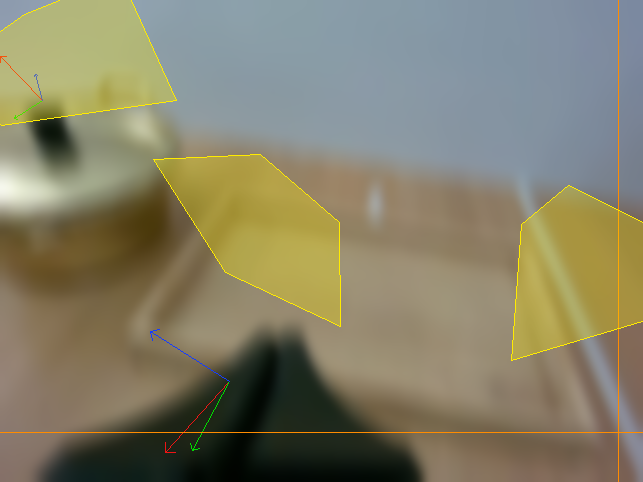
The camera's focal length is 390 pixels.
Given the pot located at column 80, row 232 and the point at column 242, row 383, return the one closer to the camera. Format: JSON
{"result": "point at column 242, row 383"}
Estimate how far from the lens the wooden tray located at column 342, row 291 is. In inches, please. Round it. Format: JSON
{"result_in": 11}
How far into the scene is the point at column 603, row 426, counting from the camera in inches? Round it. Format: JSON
{"result_in": 9}
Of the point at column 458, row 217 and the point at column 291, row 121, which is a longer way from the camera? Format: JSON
{"result": "point at column 291, row 121"}
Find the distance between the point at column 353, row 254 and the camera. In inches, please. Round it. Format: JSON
{"result_in": 12}
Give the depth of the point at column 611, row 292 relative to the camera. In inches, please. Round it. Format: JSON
{"result_in": 13}
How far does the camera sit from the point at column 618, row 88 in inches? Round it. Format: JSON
{"result_in": 14}
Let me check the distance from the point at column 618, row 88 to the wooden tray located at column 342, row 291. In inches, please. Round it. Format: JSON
{"result_in": 13}
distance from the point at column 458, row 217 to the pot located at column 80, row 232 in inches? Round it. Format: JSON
{"result_in": 13}
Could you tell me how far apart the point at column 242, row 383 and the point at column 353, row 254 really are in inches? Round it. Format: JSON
{"result_in": 9}
